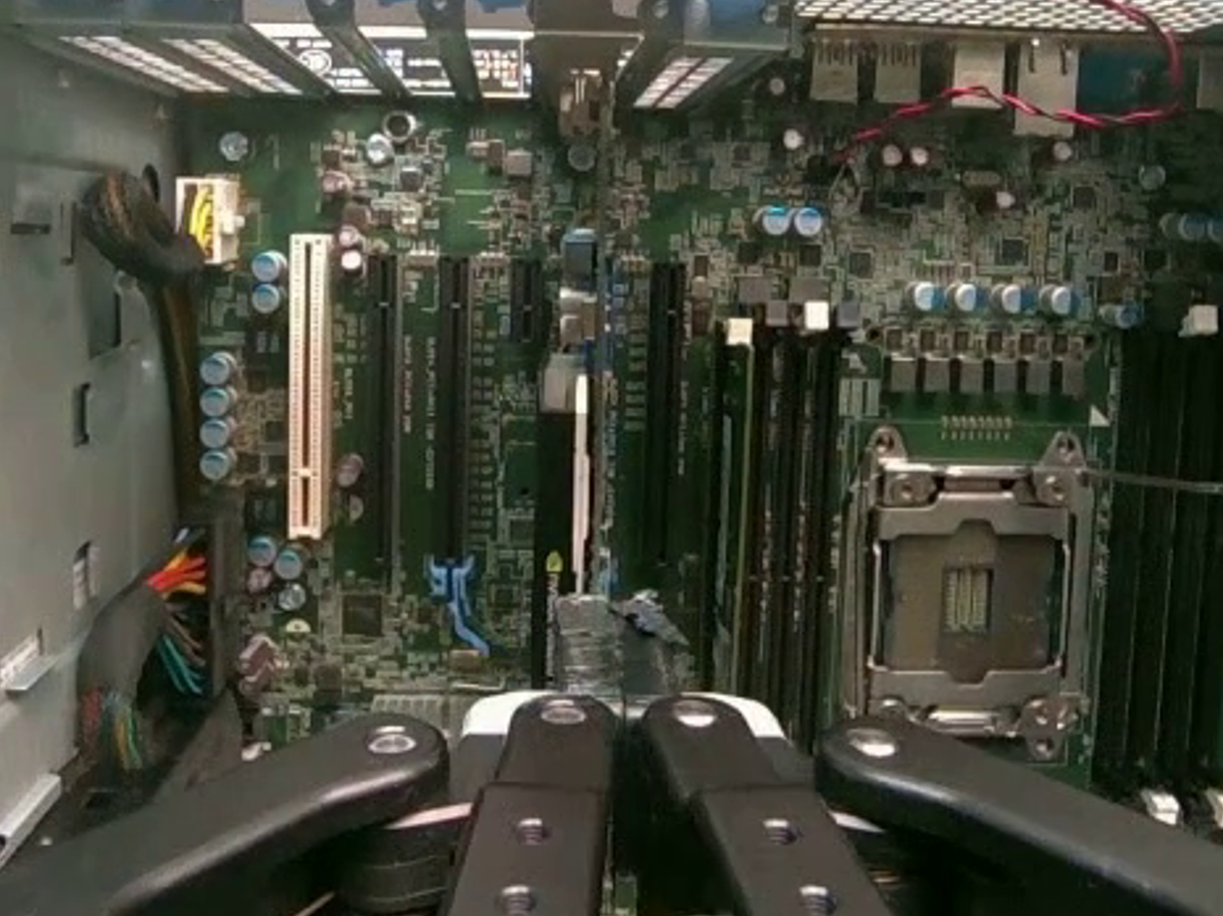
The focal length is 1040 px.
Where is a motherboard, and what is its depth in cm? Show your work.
Position in the image: (753, 375)
Edge pixels: (202, 377), (1124, 423)
Size in the image = √((1124 − 202)² + (423 − 377)²) = 923 px
True size ≈ 27.4 cm
Depth = focal length × true size / size in the image = 1040 × 27.4 / 923 = 30.9 cm
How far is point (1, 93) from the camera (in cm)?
19.9
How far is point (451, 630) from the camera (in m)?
0.309
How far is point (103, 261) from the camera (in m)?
0.254
